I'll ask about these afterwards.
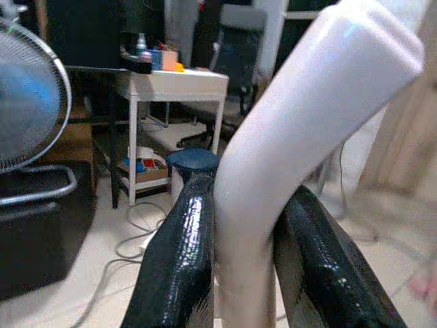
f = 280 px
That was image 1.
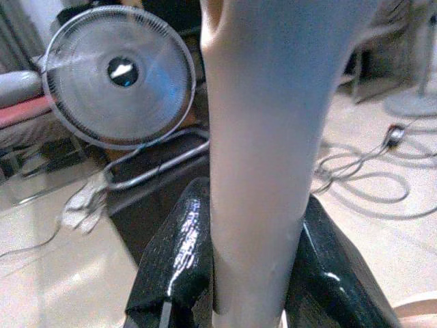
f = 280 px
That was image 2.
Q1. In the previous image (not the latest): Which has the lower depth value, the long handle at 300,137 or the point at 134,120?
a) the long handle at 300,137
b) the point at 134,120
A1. a

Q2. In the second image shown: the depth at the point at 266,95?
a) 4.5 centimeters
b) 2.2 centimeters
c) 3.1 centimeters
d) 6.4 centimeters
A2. d

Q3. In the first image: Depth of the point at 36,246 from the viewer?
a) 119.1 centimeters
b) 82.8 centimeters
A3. b

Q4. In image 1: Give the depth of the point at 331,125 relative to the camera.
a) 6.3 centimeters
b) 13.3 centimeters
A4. a

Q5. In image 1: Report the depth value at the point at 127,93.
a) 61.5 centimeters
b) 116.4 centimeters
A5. b

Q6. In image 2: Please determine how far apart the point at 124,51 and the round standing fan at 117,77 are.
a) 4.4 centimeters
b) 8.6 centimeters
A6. b

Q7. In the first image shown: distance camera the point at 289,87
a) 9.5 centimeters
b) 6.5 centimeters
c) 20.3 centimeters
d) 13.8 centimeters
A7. b

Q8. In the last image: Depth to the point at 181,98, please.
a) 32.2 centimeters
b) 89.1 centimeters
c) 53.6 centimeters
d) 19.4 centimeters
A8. b

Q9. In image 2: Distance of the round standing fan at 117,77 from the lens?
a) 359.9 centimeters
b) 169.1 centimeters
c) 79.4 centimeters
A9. c

